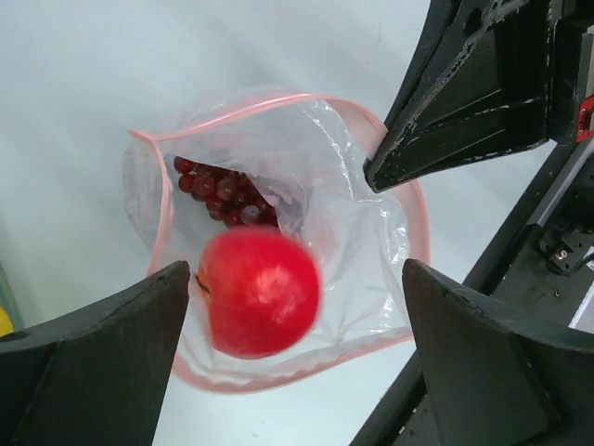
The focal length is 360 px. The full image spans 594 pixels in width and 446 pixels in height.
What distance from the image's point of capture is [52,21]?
0.407 m

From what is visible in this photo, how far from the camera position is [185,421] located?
373mm

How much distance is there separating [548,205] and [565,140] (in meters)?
0.440

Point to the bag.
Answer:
(368,232)

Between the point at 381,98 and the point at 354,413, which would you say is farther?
the point at 381,98

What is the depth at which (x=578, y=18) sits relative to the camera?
13.2cm

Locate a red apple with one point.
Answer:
(260, 293)

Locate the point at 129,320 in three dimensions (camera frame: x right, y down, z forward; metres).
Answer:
(-0.045, 0.027, 0.096)

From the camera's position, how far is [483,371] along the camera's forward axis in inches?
3.34

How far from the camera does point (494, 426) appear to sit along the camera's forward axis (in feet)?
0.267

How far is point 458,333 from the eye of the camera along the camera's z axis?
0.097 metres

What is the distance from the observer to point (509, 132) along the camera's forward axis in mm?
163

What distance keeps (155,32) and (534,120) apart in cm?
42.3

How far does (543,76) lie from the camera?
0.150 m

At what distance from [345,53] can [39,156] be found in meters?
0.381

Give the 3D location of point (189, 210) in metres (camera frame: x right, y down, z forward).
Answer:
(-0.121, -0.009, 0.405)

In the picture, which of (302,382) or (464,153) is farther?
(302,382)

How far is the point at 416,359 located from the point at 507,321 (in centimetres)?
39.6

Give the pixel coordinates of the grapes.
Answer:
(218,185)

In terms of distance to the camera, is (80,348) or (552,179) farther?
(552,179)
